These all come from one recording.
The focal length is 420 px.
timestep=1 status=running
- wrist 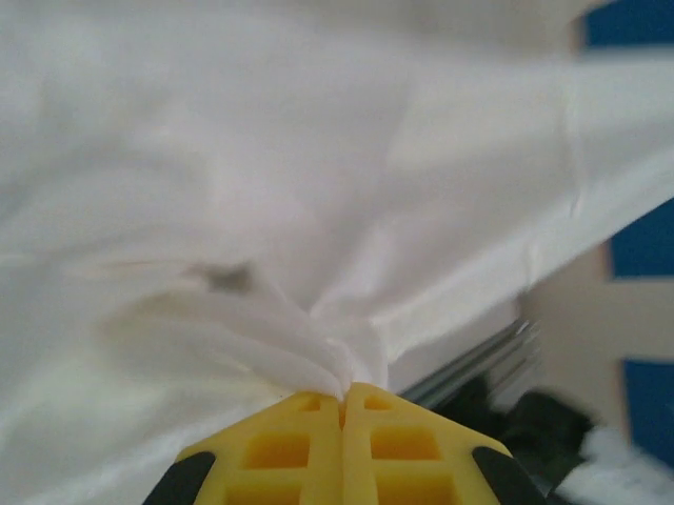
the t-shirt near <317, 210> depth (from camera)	0.360 m
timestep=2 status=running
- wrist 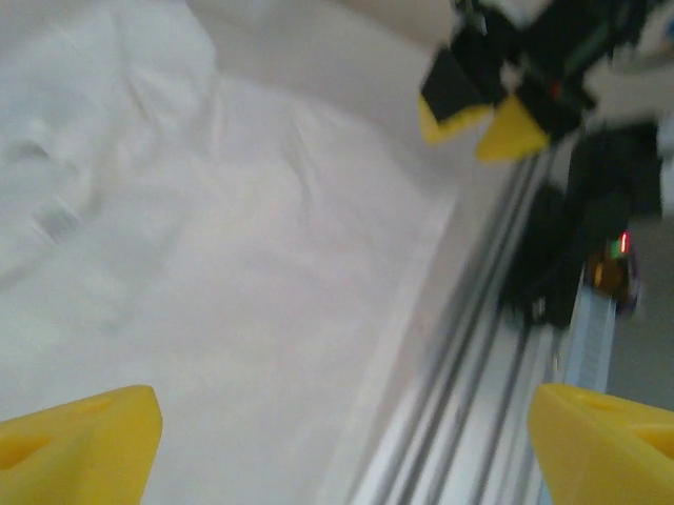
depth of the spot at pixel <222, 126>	0.440 m
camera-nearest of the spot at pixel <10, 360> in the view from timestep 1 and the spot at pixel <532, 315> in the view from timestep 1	The spot at pixel <10, 360> in the view from timestep 1
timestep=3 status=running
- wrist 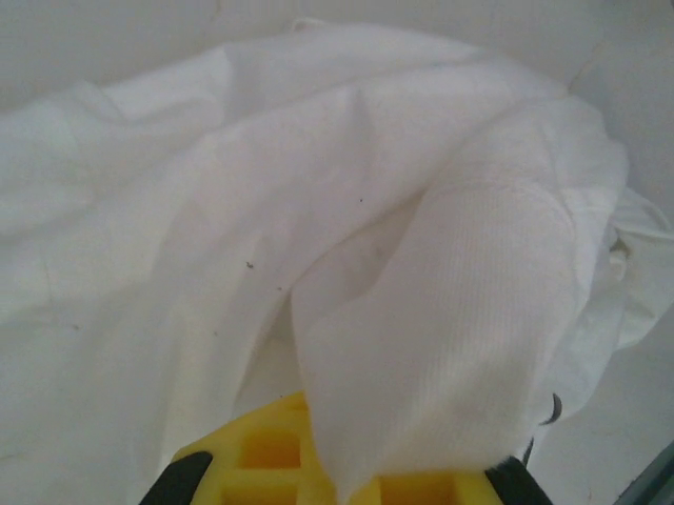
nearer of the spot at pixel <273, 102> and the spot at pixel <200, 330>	The spot at pixel <200, 330>
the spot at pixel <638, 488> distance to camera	0.282 m
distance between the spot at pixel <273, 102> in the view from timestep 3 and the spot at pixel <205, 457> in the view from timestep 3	0.172 m
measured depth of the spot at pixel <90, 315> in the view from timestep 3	0.155 m
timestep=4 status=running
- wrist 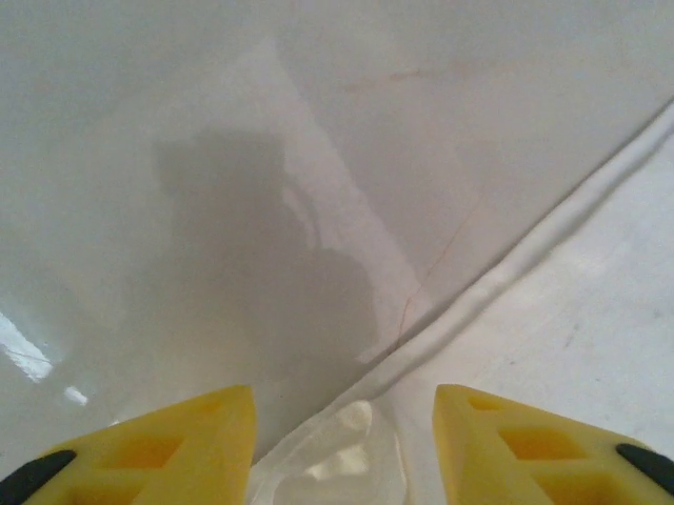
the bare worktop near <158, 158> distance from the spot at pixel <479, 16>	0.091 m
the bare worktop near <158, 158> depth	0.096 m
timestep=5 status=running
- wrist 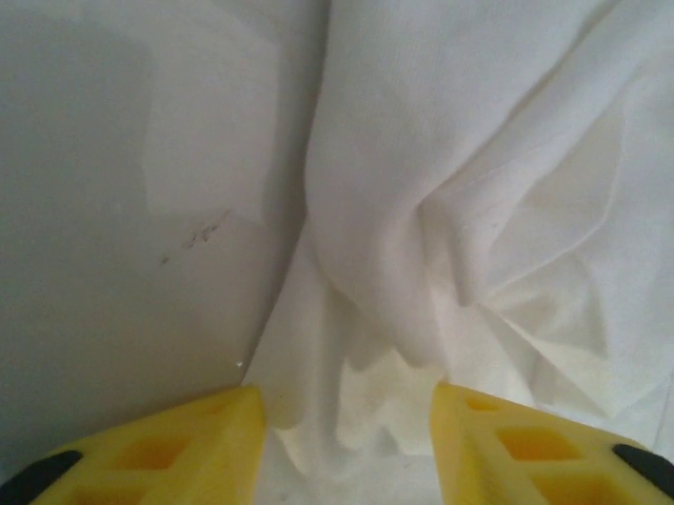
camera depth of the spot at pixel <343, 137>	0.076 m
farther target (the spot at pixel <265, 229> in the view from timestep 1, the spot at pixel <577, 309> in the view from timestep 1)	The spot at pixel <577, 309> in the view from timestep 1
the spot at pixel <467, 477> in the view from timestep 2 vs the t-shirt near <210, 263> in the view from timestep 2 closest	The spot at pixel <467, 477> in the view from timestep 2
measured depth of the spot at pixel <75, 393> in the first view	0.252 m
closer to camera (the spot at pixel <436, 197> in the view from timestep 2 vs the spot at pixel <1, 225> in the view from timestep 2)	The spot at pixel <1, 225> in the view from timestep 2
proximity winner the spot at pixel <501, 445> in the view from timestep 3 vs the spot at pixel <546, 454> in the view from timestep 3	The spot at pixel <501, 445> in the view from timestep 3
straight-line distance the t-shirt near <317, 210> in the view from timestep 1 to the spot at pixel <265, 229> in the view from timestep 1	0.049 m
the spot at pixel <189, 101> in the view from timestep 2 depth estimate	0.449 m
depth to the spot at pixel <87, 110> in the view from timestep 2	0.412 m
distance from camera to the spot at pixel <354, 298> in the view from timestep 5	0.087 m
